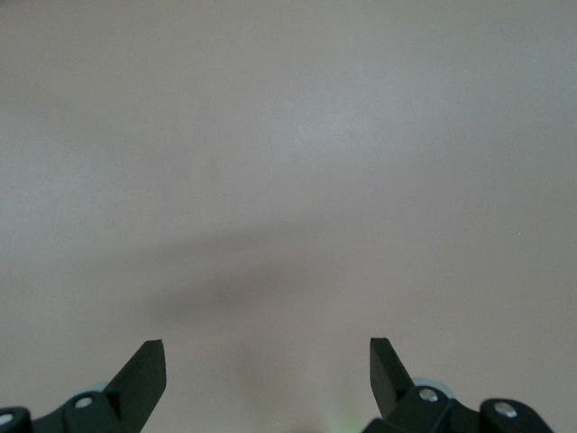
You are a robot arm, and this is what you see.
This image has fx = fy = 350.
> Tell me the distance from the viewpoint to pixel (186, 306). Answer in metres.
0.673
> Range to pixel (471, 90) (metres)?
0.606
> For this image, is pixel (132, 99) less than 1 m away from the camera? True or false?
true
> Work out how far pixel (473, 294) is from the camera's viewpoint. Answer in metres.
0.655
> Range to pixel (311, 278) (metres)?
0.660
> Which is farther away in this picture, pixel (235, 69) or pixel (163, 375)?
pixel (235, 69)
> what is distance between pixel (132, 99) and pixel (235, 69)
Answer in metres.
0.194
